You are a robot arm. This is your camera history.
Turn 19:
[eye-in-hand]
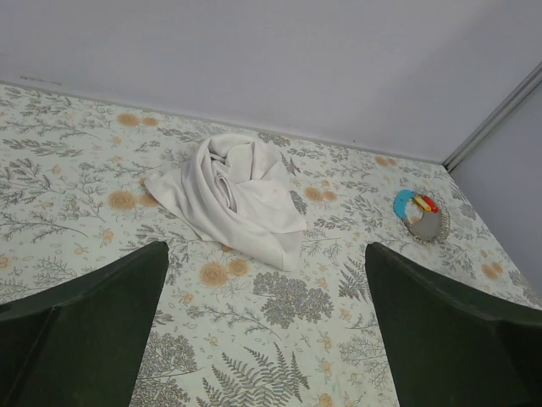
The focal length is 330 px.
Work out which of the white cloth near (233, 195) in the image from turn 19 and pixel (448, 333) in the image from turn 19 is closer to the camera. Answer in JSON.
{"result": "pixel (448, 333) in the image from turn 19"}
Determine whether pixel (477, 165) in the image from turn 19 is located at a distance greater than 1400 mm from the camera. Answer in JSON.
{"result": false}
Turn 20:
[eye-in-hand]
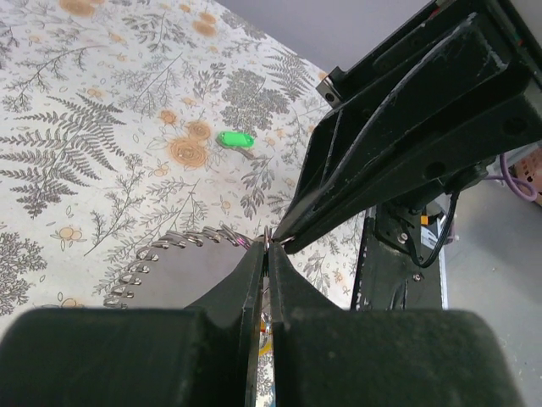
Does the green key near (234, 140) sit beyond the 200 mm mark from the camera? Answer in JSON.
{"result": true}
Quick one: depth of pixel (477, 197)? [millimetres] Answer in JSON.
{"result_mm": 601}
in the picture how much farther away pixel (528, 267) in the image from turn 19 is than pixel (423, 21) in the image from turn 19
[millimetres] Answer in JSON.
{"result_mm": 143}
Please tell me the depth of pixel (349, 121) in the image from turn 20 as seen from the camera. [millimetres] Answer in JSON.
{"result_mm": 174}
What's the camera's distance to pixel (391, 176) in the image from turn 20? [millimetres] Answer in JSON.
{"result_mm": 146}
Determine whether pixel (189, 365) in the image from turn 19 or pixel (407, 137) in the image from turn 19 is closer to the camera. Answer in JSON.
{"result": "pixel (189, 365) in the image from turn 19"}
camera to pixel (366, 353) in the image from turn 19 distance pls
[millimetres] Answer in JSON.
{"result_mm": 474}
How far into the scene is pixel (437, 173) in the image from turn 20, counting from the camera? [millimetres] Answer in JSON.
{"result_mm": 144}
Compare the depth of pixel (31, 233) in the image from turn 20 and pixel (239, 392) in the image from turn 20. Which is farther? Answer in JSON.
{"result": "pixel (31, 233) in the image from turn 20"}
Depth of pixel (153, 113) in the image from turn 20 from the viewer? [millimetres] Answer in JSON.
{"result_mm": 381}
